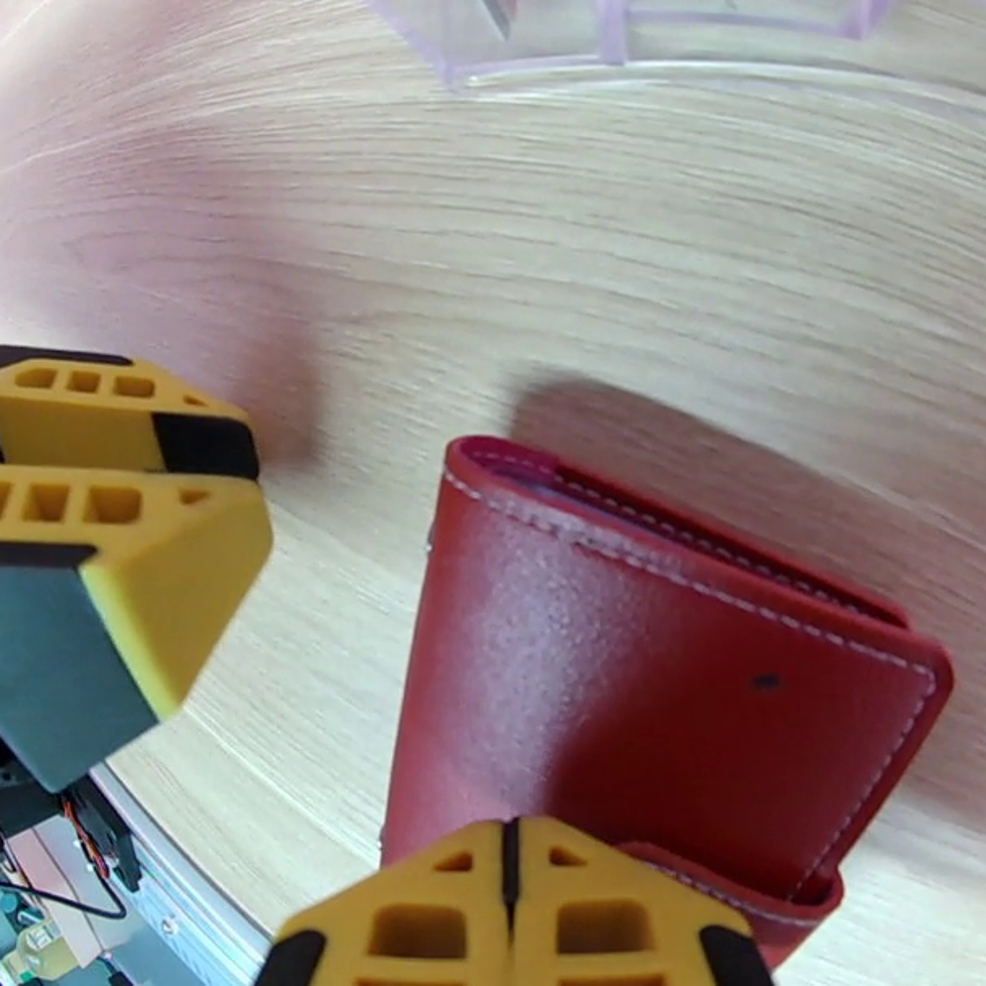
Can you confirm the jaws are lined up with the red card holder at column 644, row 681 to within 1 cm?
No

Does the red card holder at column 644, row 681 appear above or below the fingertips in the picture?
In the picture, the red card holder at column 644, row 681 is above the fingertips.

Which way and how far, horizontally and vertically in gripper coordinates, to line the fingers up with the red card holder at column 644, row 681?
Move 0.015 m to the right and 0.028 m up.

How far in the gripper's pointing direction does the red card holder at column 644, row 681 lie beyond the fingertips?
Around 0.006 m to go.

